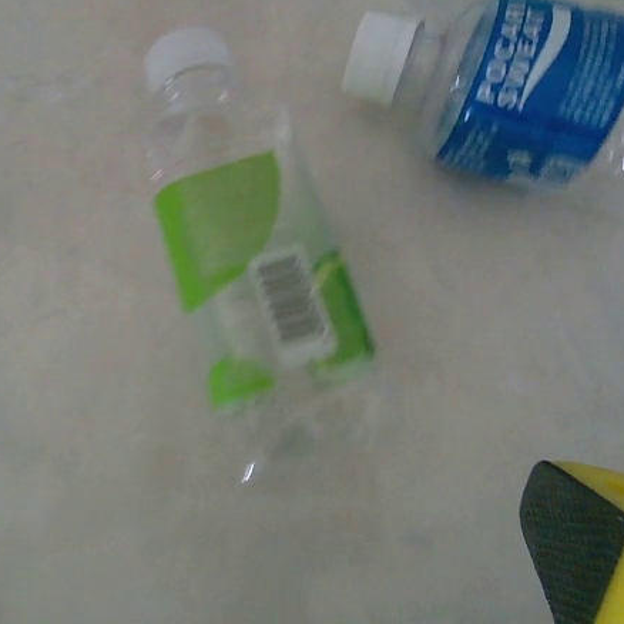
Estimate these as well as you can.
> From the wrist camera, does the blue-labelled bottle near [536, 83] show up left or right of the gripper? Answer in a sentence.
To reach the blue-labelled bottle near [536, 83], the hand has to go right.
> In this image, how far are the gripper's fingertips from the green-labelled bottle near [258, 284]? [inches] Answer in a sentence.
Distance from the claw tips to the green-labelled bottle near [258, 284] is estimated at 3.3 inches.
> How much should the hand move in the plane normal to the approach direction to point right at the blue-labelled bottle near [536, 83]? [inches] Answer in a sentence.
Aligning the claw with the blue-labelled bottle near [536, 83] in the gripper frame takes 3.7 inches to the right and 2.0 inches up.
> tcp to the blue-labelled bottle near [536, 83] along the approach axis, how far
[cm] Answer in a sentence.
Only counting the approach direction, the blue-labelled bottle near [536, 83] is forward of the fingertip plane by 12.0 centimetres.
